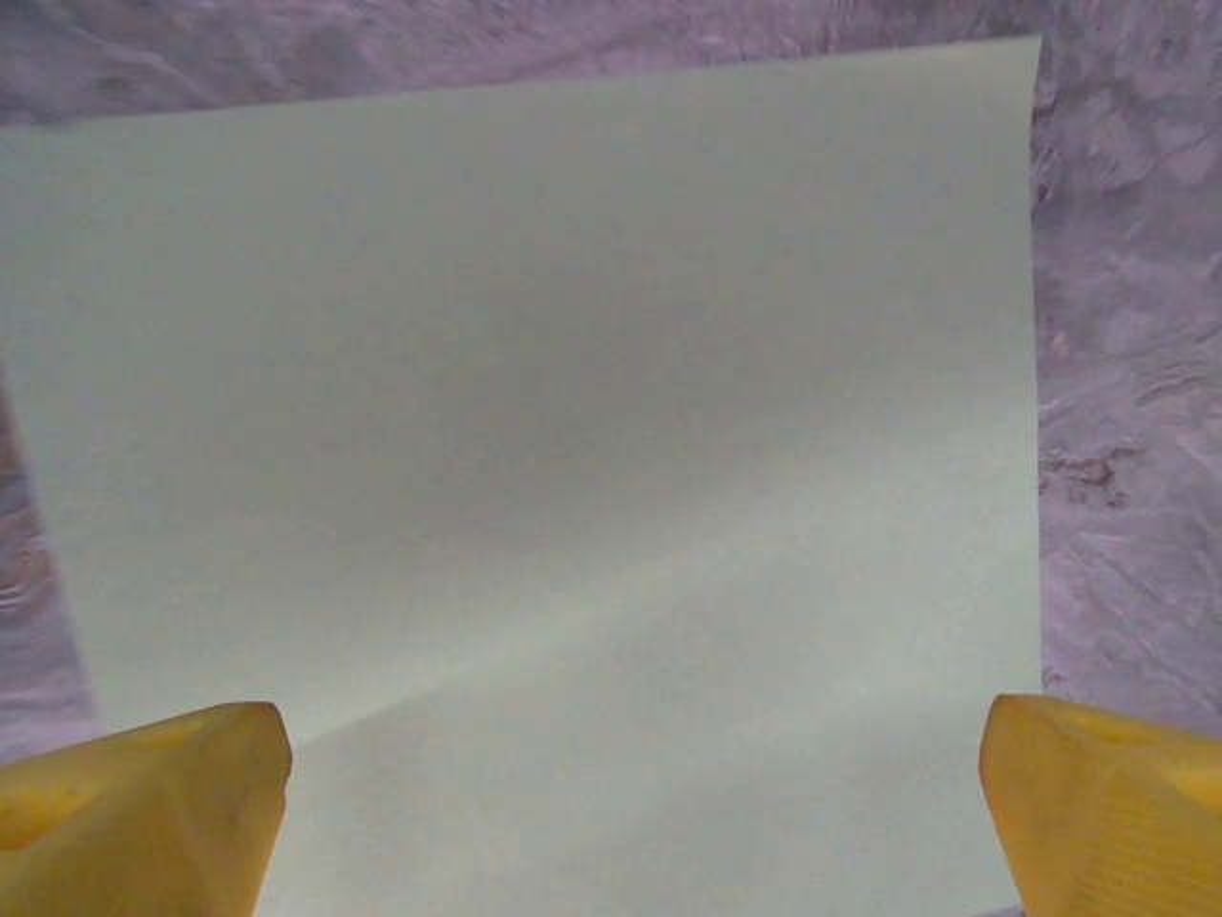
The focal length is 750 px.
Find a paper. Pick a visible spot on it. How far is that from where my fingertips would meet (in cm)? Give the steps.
Where the fingertips would meet: at (631, 741), depth ≈ 9.3 cm
Paper: at (554, 438), depth ≈ 14.6 cm
Ahead = object depth - fingertip depth = 14.6 - 9.3 = 5.3 cm
Right of the fingertips ≈ -1.4 cm
Down from the fingertips ≈ -3.9 cm
Total distance = √(ahead² + right² + down²) = √(5.3² + (-1.4)² + (-3.9)²) = 6.7 cm
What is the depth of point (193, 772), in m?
0.075
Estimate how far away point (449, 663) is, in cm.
15.0
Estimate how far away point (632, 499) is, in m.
0.150
